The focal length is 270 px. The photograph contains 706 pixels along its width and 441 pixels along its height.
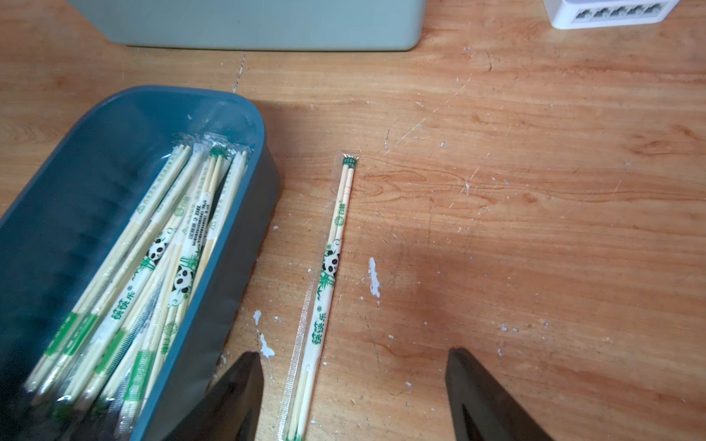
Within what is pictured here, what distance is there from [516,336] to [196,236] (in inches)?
9.67

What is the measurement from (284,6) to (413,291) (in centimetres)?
27.3

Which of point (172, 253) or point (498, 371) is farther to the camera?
point (172, 253)

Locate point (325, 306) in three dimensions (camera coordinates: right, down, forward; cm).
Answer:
(-2.0, 5.7, 19.7)

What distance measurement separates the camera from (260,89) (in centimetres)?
29.7

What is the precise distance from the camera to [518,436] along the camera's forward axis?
0.201 feet

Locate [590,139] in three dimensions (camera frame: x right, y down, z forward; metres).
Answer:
(0.201, -0.064, 0.224)

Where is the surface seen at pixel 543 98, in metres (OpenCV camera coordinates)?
(0.177, -0.106, 0.245)

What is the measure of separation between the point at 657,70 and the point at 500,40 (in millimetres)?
137

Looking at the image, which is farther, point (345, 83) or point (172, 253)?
point (345, 83)

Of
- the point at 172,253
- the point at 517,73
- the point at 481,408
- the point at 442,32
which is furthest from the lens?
the point at 442,32

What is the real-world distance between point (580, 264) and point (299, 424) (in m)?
0.21

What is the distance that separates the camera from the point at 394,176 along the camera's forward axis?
0.770 feet

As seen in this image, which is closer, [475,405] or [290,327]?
[475,405]

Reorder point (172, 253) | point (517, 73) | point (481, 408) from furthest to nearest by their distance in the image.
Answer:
point (517, 73)
point (172, 253)
point (481, 408)

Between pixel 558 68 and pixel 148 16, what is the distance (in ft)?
1.44

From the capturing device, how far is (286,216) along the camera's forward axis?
9.20 inches

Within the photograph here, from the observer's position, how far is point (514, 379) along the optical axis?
17.2 cm

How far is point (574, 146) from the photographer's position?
0.22 m

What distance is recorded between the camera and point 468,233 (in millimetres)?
208

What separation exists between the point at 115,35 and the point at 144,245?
0.29 meters

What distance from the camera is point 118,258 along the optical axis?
8.95 inches

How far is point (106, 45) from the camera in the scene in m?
0.37
